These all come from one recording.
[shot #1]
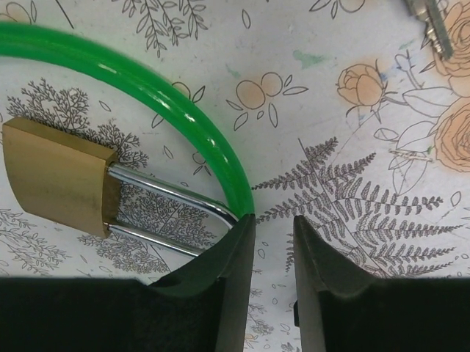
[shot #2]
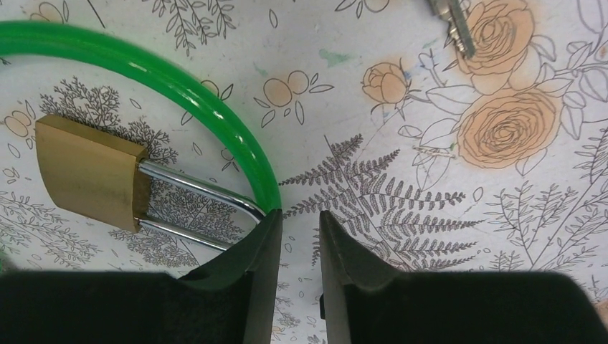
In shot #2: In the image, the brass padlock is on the left.
